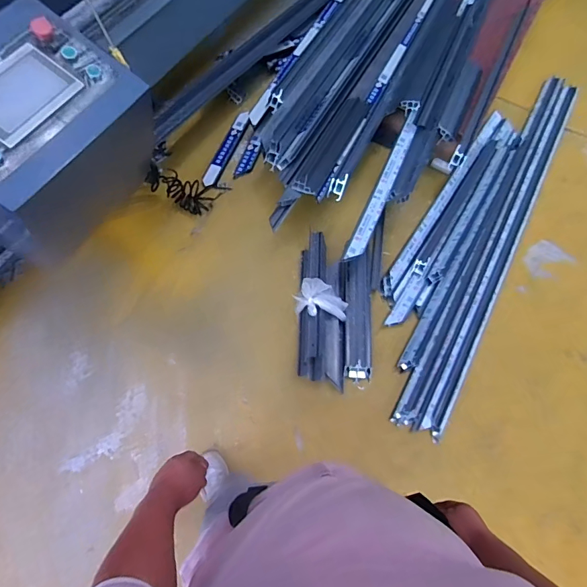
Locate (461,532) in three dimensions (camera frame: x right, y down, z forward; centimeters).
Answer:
(26.3, 37.4, 64.5)

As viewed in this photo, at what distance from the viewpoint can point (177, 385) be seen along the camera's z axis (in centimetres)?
149.2

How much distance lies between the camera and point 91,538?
1.307 metres

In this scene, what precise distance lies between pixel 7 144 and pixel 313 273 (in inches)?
41.31

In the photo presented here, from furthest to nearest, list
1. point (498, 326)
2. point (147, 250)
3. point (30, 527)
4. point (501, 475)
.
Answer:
point (498, 326) → point (147, 250) → point (501, 475) → point (30, 527)

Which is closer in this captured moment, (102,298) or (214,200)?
(102,298)

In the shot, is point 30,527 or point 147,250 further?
point 147,250

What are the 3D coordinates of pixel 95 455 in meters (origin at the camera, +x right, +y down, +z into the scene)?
(-0.681, 0.554, 1.418)

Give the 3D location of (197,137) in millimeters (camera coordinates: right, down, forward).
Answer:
(-468, -759, 2008)

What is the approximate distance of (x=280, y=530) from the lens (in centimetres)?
40.4

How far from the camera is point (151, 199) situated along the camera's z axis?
5.556 ft

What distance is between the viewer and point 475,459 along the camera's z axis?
144.3 cm

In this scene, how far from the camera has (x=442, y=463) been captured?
1423mm

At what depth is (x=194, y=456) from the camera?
69.7cm

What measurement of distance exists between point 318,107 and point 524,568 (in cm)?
169.4

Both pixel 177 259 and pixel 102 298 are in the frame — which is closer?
pixel 102 298

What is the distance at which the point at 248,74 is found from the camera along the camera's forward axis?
82.92 inches

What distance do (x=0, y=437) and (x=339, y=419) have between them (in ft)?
3.893

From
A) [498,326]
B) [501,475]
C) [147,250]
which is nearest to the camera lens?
[501,475]

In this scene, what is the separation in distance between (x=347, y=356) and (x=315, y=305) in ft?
0.746

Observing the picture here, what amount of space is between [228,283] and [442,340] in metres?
0.904

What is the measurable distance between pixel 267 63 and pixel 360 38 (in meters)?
0.476

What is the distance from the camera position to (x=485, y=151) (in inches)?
75.78
